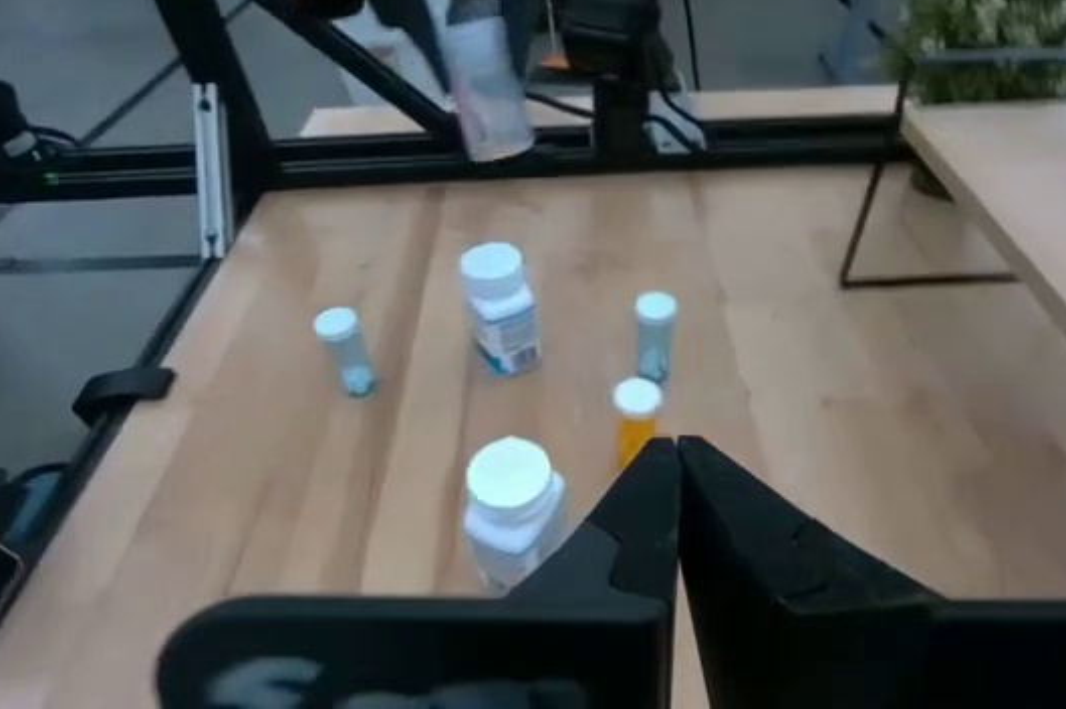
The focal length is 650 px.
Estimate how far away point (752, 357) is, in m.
0.470
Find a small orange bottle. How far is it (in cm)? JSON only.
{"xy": [639, 397], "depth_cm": 36.4}
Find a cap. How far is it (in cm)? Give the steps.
Location: (492, 268)
Opposite edges: (462, 270), (522, 270)
Span in the image = 522 − 462 = 60 px
Real span ≈ 3.9 cm
Distance from the camera = focal length × real span / span in the image = 650 × 3.9 / 60 = 42.2 cm
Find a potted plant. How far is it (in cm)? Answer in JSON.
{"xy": [958, 15], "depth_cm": 48.7}
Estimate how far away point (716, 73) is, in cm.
290.8
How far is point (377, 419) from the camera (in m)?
0.434
